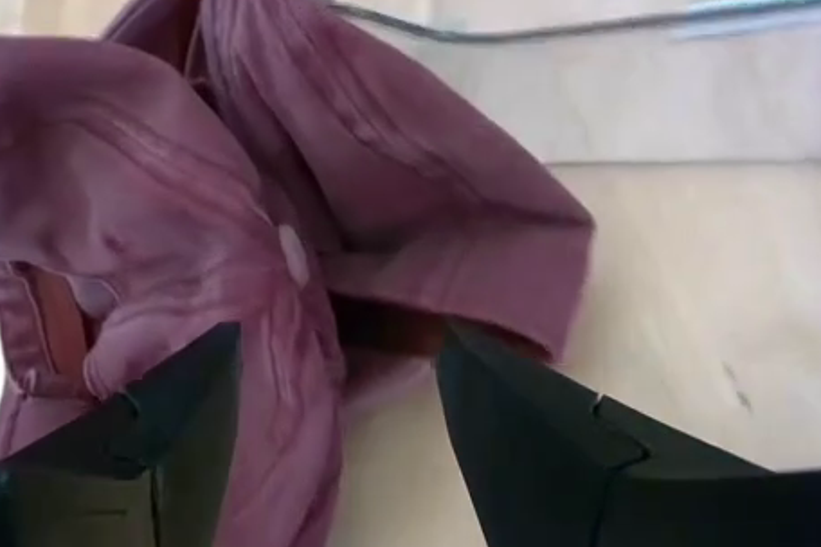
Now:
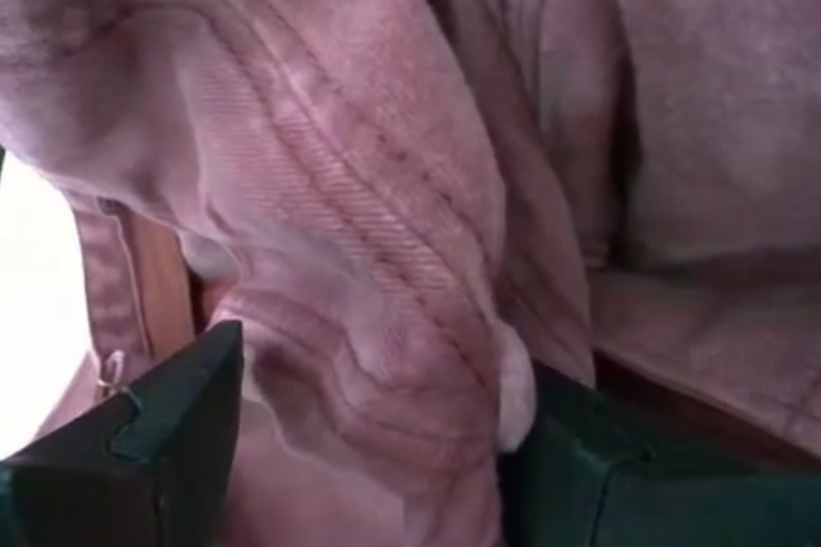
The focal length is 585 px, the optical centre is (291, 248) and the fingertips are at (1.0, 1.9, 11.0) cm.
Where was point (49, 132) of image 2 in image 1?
out of view
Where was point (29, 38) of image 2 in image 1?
out of view
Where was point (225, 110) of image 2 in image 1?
[102, 170]
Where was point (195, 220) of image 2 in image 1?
[85, 262]
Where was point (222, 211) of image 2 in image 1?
[115, 232]
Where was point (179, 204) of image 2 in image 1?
[72, 253]
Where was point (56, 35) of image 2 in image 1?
out of view
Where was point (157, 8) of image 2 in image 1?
[53, 124]
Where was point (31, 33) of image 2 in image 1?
out of view
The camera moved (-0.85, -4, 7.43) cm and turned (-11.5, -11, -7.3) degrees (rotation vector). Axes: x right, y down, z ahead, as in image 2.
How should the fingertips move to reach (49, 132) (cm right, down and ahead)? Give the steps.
Same point in image 1: out of view, so can't triangulate
Estimated depth ~ 10.3 cm
Right of the camera = (x - centre x) * depth / focal length = (49 - 291) * 10.3 / 585 = -4.3 cm
Down from the camera = (y - centre y) * depth / focal length = (132 - 248) * 10.3 / 585 = -2.0 cm
From the fingertips = (right, down, depth) - fingertips = (-4.3, -2.0, 10.3) - (1.0, 1.9, 11.0) = (-5.3, -3.9, -0.7) cm
Would the fingertips close on that exact spot? no
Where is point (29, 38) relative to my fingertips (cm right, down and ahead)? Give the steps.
Same point in image 1: out of view, so can't triangulate
Estimated depth ~ 9.1 cm
Right of the camera = (x - centre x) * depth / focal length = (29 - 291) * 9.1 / 585 = -4.1 cm
Down from the camera = (y - centre y) * depth / focal length = (38 - 248) * 9.1 / 585 = -3.3 cm
From the fingertips = (right, down, depth) - fingertips = (-4.1, -3.3, 9.1) - (1.0, 1.9, 11.0) = (-5.1, -5.2, -1.9) cm
Would the fingertips close on that exact spot? no
